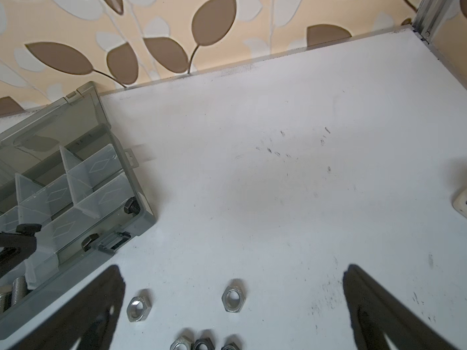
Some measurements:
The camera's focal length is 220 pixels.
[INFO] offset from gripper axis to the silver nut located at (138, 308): Left: 11.8cm, down: 20.1cm
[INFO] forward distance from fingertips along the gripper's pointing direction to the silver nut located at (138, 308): 10.5cm
